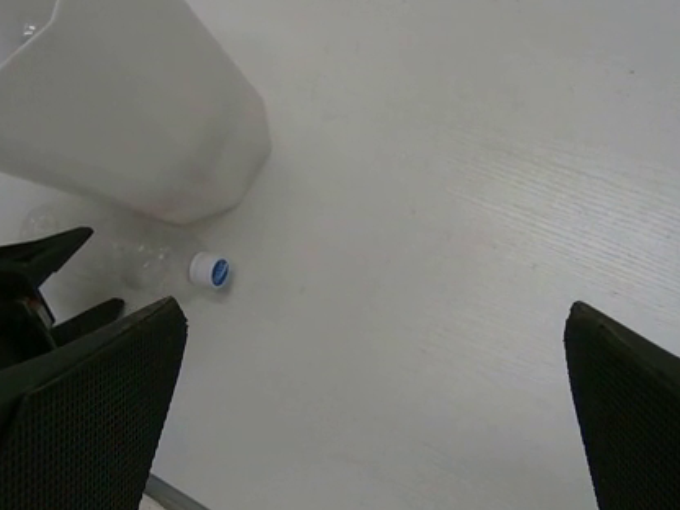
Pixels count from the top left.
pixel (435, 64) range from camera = 58.9 cm
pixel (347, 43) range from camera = 63.1 cm
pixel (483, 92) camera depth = 56.5 cm
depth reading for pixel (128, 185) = 51.1 cm
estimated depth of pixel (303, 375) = 56.2 cm
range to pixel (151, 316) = 13.7 cm
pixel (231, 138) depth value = 56.8 cm
